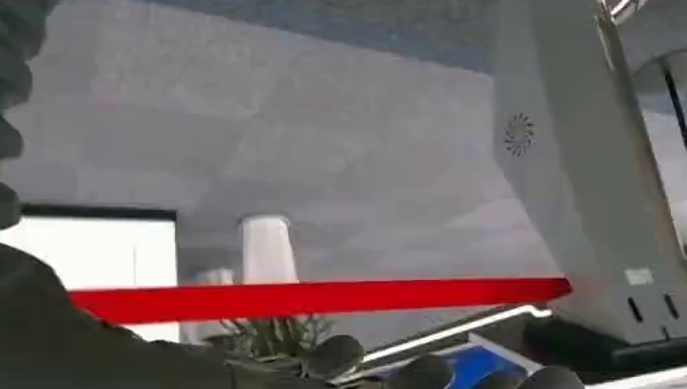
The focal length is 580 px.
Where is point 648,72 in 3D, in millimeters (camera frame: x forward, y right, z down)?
(2060, 1116, -451)

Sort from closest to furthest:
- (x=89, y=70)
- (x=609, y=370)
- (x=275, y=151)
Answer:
1. (x=609, y=370)
2. (x=89, y=70)
3. (x=275, y=151)

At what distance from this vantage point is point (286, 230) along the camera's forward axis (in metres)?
3.145

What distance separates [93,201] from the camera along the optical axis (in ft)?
8.597

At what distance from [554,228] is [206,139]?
4.711 ft

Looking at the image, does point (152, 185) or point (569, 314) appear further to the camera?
point (152, 185)

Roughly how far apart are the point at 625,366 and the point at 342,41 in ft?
3.865

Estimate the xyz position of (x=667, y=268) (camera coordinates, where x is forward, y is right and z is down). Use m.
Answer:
(1.075, 0.638, 0.144)

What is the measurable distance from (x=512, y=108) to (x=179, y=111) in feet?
3.815

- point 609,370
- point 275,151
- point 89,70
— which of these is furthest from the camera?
point 275,151

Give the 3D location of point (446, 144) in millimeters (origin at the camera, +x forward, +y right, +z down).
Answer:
(2458, 440, -209)

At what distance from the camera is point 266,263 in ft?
9.877

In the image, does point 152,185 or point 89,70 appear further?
point 152,185

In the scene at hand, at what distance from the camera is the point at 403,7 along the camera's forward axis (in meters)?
1.599

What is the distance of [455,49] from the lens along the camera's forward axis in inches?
70.92

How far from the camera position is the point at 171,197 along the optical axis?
267.0 cm

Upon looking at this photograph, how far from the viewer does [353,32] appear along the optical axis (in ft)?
5.511

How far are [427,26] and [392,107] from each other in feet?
1.522

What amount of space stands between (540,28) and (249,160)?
145.9 cm

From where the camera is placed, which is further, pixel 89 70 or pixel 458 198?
pixel 458 198

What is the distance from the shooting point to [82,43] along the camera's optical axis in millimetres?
1618

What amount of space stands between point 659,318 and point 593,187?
275mm

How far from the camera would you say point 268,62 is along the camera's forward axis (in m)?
1.783
